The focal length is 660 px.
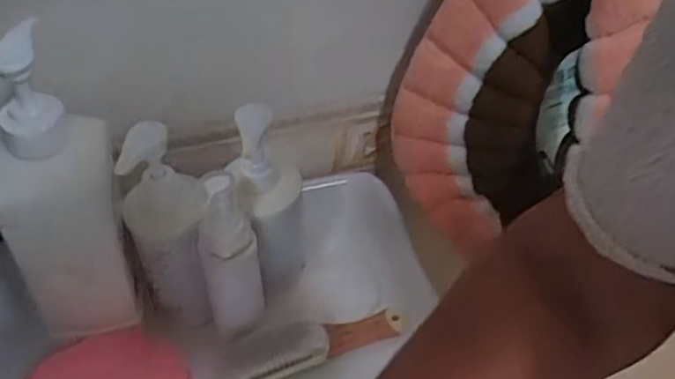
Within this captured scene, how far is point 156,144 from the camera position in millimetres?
482

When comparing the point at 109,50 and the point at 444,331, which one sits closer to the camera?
the point at 444,331

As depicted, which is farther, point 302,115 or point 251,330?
point 302,115

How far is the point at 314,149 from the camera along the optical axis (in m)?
0.659

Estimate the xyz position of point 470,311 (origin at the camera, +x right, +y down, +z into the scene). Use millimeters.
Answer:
(64, 59, 322)

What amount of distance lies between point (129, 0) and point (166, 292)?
0.774ft

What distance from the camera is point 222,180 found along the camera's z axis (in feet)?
1.526

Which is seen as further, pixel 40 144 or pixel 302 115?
pixel 302 115

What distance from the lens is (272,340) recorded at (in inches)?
21.66

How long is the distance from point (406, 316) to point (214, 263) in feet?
0.592

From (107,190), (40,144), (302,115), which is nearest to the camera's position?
(40,144)

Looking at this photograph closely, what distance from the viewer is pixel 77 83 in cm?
58.1

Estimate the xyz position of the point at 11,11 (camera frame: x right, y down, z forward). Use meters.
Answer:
(-0.249, -0.136, 0.507)

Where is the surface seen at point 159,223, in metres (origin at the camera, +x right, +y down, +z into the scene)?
(-0.136, 0.026, 0.505)

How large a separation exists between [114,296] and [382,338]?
22.3cm

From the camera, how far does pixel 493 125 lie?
1.904 feet

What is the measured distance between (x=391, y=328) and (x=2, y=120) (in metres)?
0.343

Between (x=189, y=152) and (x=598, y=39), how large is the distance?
36.4 cm

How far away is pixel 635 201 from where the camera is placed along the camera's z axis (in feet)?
0.863

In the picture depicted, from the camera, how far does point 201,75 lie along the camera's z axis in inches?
22.61

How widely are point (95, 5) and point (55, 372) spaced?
269 mm

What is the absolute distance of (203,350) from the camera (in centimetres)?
54.5

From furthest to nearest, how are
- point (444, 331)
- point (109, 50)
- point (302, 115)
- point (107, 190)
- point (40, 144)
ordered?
point (302, 115) > point (109, 50) > point (107, 190) > point (40, 144) > point (444, 331)
